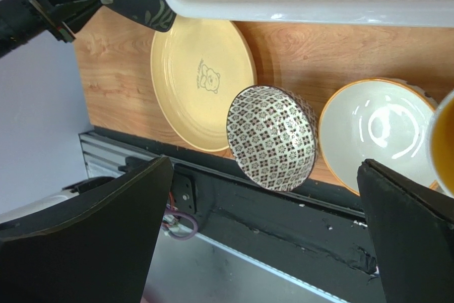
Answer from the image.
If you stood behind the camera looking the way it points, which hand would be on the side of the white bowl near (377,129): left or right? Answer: Right.
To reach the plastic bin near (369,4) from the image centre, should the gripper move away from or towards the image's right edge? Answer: Towards.
